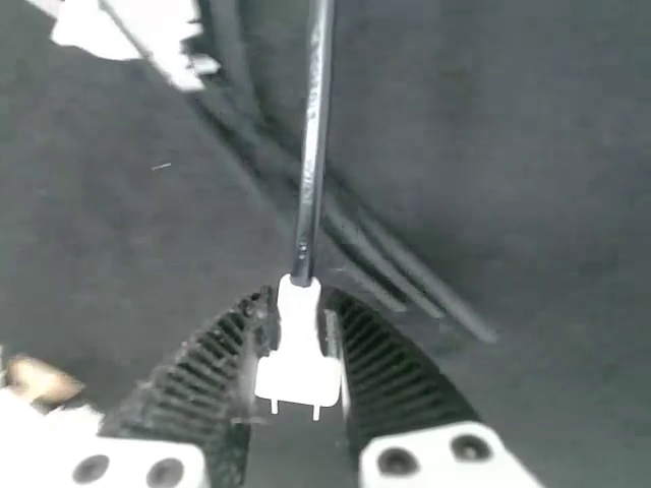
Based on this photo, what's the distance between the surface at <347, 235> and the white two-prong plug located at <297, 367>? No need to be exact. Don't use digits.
Two inches.
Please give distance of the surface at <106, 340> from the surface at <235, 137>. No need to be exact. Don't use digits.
Four inches.
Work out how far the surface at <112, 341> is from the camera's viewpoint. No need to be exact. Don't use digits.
Eight inches.
